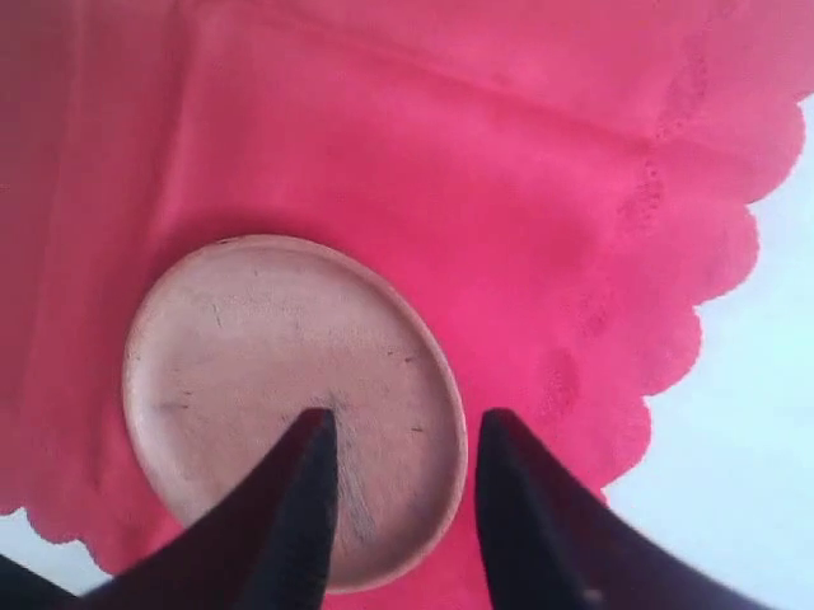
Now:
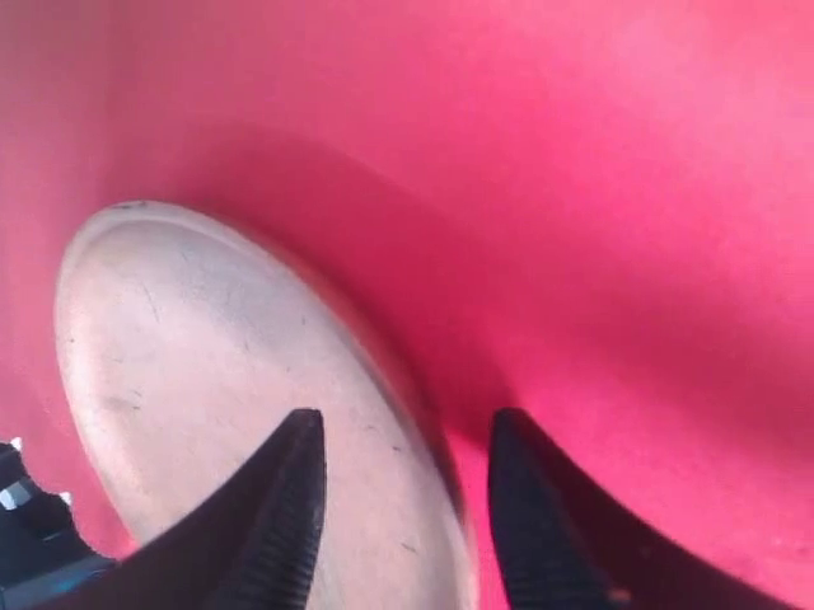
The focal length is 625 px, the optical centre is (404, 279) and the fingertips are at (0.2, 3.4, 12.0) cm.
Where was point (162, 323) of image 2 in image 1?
[223, 327]
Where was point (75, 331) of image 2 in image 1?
[143, 350]
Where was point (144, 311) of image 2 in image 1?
[208, 322]
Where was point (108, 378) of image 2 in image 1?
[163, 387]
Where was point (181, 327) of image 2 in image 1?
[240, 326]
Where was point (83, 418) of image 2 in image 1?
[136, 423]
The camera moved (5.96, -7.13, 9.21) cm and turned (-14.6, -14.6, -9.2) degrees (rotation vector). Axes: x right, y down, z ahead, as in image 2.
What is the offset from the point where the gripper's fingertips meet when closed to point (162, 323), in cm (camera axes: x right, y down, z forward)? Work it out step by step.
In image 1: (223, 327)
Lens distortion: small
Corrected for the turn = (223, 327) rotated by (14.6, 14.6, 9.2) degrees = (393, 151)
Disparity in x = 393 - 162 = 231 px
Pixels from centre = 393 - 404 = -11 px
Depth = (focal length * move right - pixels from centre * move ahead) / disparity = (625 * 5.96 - (-11) * 9.21) / 231 = (3725 - (-101.31)) / 231 = 3826.31 / 231 = 16.6 cm
Right of the camera = (x - centre x) * depth / focal length = (162 - 404) * 16.6 / 625 = -6.4 cm
Down from the camera = (y - centre y) * depth / focal length = (323 - 279) * 16.6 / 625 = 1.2 cm
From the fingertips = (right, down, depth) - fingertips = (-6.4, 1.2, 16.6) - (0.2, 3.4, 12.0) = (-6.6, -2.2, 4.6) cm
Between the fingers? no
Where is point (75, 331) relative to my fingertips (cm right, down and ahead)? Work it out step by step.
In image 1: (143, 350)
Lens distortion: small
Corrected for the turn = (143, 350) rotated by (14.6, 14.6, 9.2) degrees = (319, 162)
Disparity in x = 319 - 75 = 244 px
Pixels from centre = 319 - 404 = -85 px
Depth = (focal length * move right - pixels from centre * move ahead) / disparity = (625 * 5.96 - (-85) * 9.21) / 244 = (3725 - (-782.85)) / 244 = 4507.85 / 244 = 18.5 cm
Right of the camera = (x - centre x) * depth / focal length = (75 - 404) * 18.5 / 625 = -9.7 cm
Down from the camera = (y - centre y) * depth / focal length = (331 - 279) * 18.5 / 625 = 1.5 cm
From the fingertips = (right, down, depth) - fingertips = (-9.7, 1.5, 18.5) - (0.2, 3.4, 12.0) = (-9.9, -1.9, 6.5) cm
Between the fingers? no
